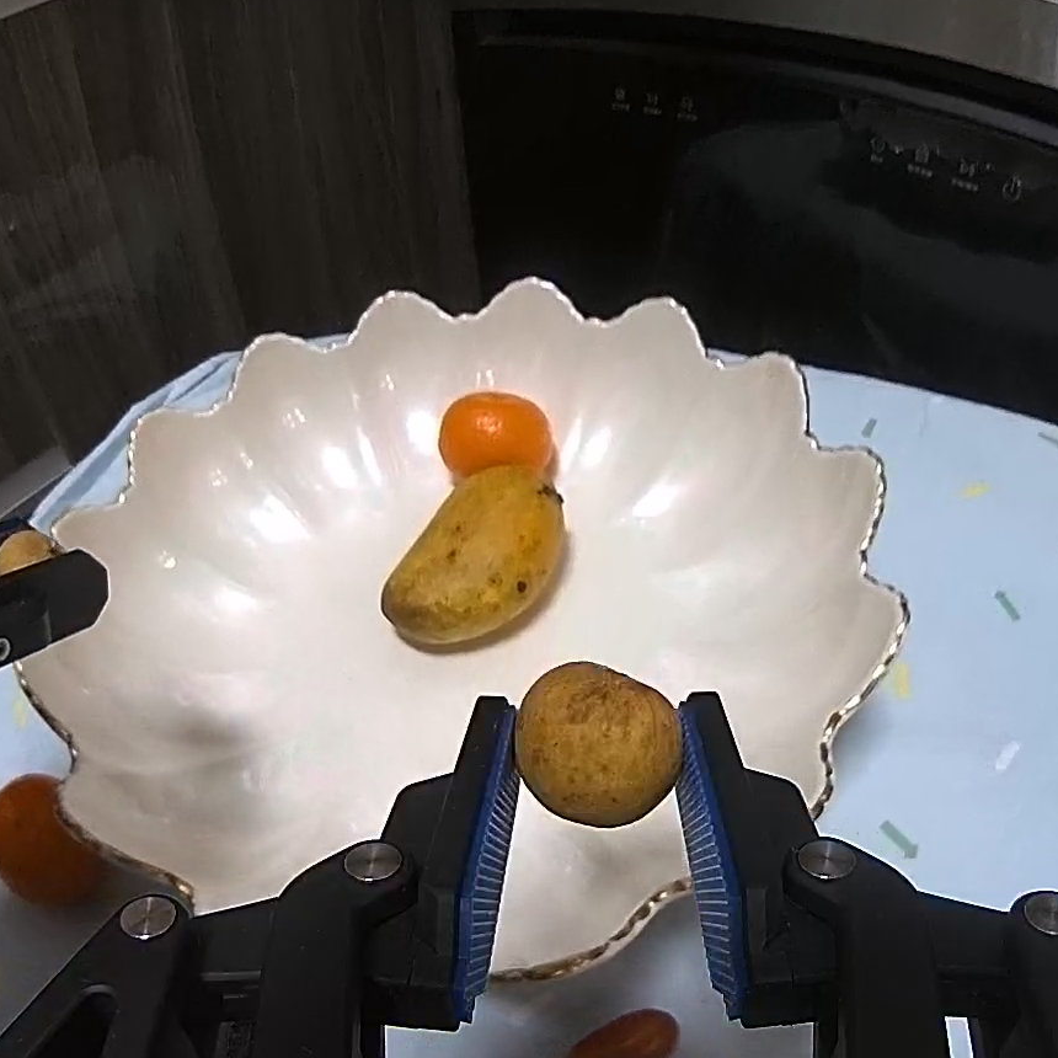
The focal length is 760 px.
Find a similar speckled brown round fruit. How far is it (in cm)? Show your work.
Location: (599, 744)
Opposite edges: (578, 823), (616, 671)
Size in the image = √((616 - 578)² + (823 - 671)²) = 157 px
True size ≈ 2.3 cm
Distance = focal length · true size / size in the image = 760 · 2.3 / 157 = 11.1 cm
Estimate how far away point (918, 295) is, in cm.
42.2
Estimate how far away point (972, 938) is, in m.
0.062
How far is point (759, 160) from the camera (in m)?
0.437
